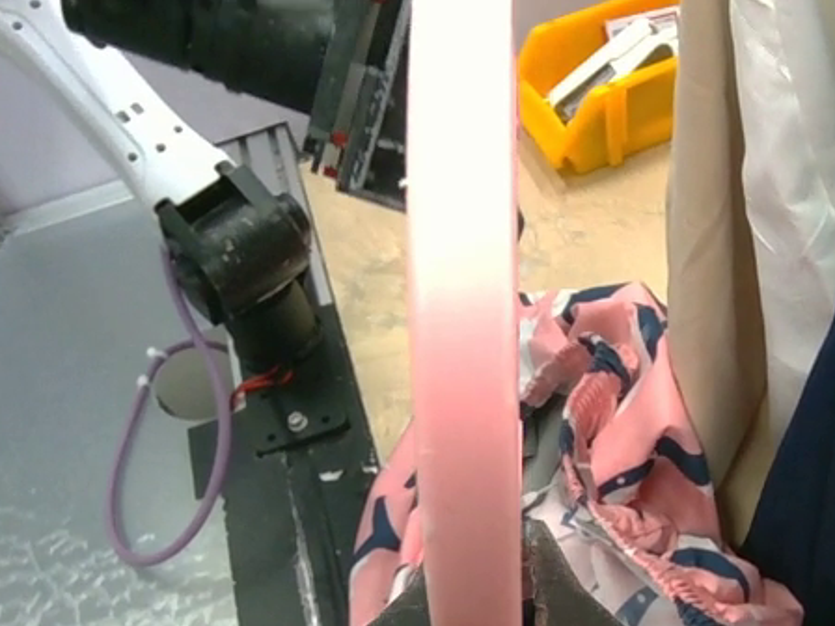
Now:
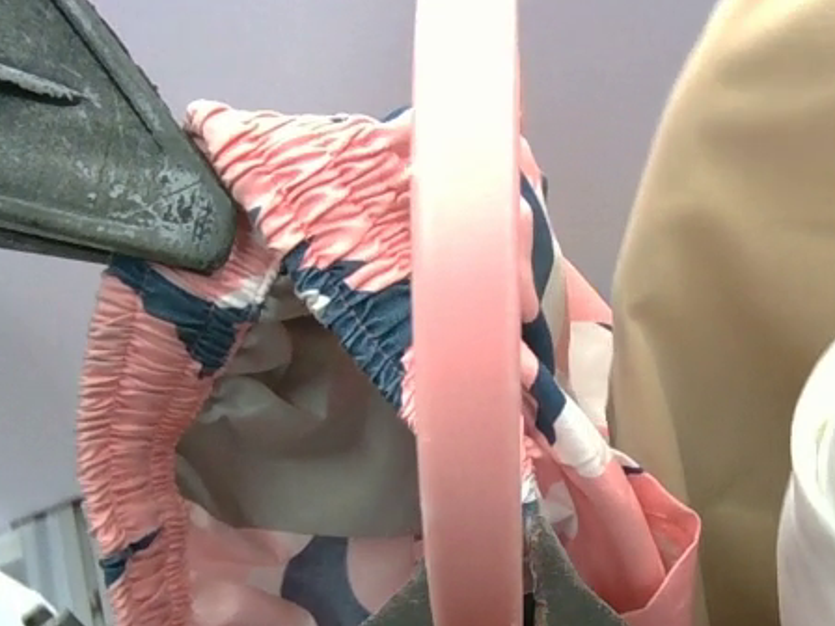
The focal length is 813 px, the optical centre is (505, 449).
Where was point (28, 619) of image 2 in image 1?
[217, 166]
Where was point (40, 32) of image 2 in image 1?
out of view
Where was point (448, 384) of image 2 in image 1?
moved
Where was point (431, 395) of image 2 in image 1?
moved
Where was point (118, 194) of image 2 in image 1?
out of view
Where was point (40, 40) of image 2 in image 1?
out of view
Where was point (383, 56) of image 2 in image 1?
out of view
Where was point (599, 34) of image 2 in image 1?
out of view
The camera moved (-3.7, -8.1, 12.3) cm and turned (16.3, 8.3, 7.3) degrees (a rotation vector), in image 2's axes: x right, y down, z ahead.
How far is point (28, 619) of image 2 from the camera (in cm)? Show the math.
Same point in image 1: (217, 166)
Lens distortion: small
With the camera's turn undone = (217, 166) rotated by (-16.3, -8.3, -7.3) degrees = (75, 444)
Parallax in y = 444 - 619 = -175 px
Pixels from centre = 444 - 449 = -5 px
Depth = (focal length * move down - pixels from centre * move ahead) / parallax = (813 * (-8.1) - (-5) * 12.3) / (-175) = (-6585.3 - (-61.5)) / (-175) = -6523.8 / (-175) = 37.3 cm
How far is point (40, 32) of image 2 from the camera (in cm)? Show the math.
Same point in image 1: out of view, so can't triangulate
Estimated depth: about 13.7 cm
